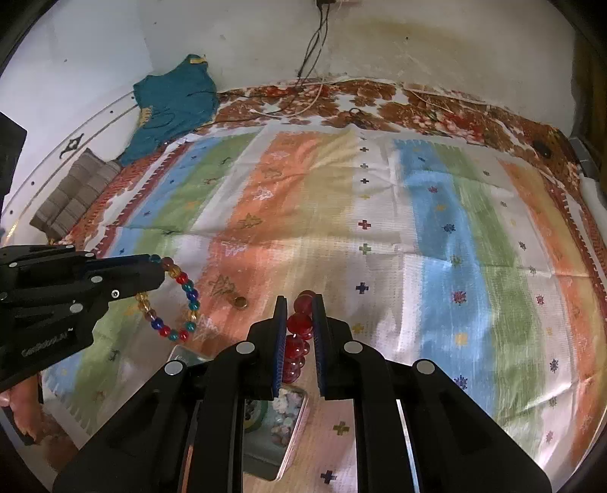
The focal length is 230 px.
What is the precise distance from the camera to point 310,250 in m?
0.328

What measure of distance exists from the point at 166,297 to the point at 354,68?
3.119ft

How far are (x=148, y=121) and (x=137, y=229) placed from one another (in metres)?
0.611

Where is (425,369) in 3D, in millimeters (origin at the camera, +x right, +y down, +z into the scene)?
(41, 40, 62)

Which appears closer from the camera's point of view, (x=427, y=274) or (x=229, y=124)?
(x=427, y=274)

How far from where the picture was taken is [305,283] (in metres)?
0.305

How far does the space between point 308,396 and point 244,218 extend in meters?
0.296

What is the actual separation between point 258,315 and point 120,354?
227 mm

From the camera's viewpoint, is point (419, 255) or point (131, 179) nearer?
point (419, 255)

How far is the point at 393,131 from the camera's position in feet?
1.835

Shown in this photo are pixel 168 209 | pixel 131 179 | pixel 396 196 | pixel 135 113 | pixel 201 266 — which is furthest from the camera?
pixel 135 113

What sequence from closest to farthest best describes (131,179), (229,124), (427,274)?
(427,274), (131,179), (229,124)

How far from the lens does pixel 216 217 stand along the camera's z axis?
0.398 meters

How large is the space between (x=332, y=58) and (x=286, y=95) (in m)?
0.251

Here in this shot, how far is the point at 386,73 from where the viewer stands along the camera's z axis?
66.5cm

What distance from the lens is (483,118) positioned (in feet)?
1.765

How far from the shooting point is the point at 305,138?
0.548 metres

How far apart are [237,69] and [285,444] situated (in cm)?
119.4

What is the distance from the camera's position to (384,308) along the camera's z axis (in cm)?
26.2

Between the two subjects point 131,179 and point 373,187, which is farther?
point 131,179

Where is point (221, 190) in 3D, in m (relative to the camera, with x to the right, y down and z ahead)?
(-0.166, -0.118, 0.447)

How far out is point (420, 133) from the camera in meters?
0.547

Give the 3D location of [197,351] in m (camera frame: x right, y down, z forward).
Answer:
(-0.133, 0.130, 0.252)
